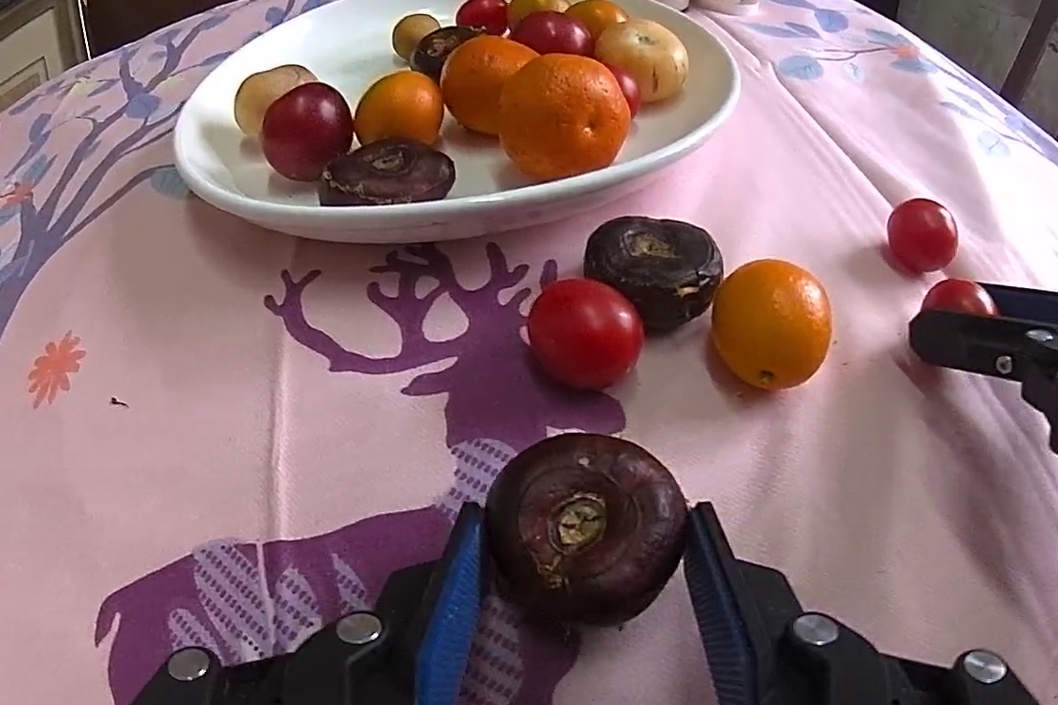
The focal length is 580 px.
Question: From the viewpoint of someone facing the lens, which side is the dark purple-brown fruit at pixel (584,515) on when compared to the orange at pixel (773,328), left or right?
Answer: right

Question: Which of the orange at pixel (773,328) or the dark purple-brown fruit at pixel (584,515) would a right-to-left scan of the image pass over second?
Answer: the dark purple-brown fruit

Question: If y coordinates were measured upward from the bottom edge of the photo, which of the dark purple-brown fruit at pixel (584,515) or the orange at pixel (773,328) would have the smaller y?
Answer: the dark purple-brown fruit

